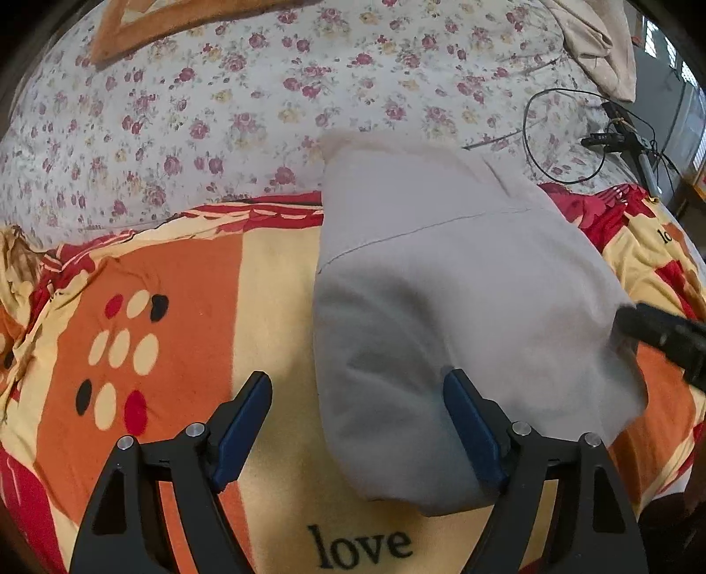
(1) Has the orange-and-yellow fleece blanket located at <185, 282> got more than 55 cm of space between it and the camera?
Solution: no
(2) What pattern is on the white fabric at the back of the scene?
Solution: Small flowers
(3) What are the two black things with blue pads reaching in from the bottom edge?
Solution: They are the fingers of a gripper.
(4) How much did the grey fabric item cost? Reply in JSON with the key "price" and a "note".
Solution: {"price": null, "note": "The photo can't show what the grey fabric item cost."}
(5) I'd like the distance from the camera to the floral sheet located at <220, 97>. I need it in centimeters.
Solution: ~25.0 cm
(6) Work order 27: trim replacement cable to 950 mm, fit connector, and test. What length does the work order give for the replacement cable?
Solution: 950 mm
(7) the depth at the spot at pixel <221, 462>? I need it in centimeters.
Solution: ~6.1 cm
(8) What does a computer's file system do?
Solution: It organizes how files are stored, named and found on a storage device.
